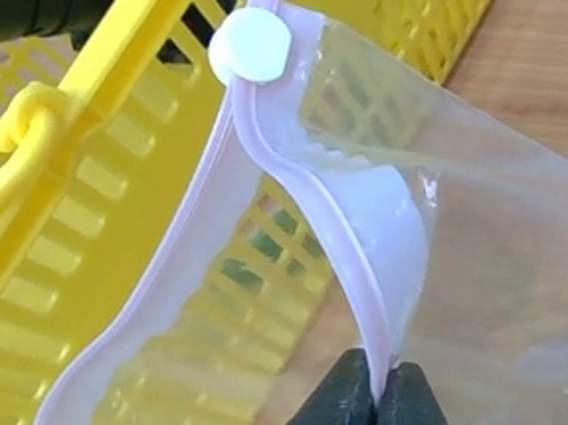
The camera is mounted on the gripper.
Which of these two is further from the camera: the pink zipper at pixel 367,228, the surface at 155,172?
the surface at 155,172
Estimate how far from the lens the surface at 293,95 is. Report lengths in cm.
17.2 cm
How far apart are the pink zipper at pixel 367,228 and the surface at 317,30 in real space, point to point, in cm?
5.1 cm
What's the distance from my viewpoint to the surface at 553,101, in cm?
46.5 cm
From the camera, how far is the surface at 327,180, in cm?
15.2 cm
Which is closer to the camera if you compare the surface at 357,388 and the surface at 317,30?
the surface at 357,388
